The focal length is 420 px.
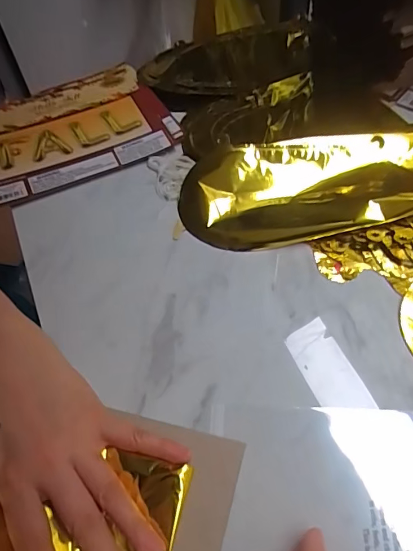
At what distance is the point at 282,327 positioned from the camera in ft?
1.115

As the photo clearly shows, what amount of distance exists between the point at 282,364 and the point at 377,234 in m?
0.150

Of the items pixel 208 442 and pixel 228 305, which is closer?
pixel 208 442

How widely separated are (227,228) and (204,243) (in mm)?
25

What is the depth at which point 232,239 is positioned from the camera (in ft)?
1.290

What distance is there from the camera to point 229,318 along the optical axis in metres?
0.350

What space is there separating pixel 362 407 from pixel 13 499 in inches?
9.44

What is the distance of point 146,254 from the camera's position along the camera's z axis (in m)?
0.400

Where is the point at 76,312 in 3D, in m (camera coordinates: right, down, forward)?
(-0.109, 0.032, 0.359)

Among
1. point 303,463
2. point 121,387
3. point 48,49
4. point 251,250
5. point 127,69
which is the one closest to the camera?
point 303,463

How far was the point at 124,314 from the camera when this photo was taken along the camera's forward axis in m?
0.356

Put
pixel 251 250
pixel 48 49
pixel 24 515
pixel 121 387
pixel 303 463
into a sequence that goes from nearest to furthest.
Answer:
pixel 24 515, pixel 303 463, pixel 121 387, pixel 251 250, pixel 48 49

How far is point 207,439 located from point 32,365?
13.1 cm

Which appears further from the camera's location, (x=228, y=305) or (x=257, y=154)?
(x=257, y=154)

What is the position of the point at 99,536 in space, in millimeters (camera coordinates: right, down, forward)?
(-64, 155, 239)

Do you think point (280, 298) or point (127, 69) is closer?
point (280, 298)

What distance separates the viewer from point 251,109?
0.498 metres

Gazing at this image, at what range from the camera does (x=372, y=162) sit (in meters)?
0.425

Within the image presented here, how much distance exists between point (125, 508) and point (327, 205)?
0.303m

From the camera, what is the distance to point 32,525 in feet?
0.781

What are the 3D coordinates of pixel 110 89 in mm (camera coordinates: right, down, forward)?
(-116, -225, 545)

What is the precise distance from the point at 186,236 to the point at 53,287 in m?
0.129

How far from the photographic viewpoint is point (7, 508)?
24.2cm
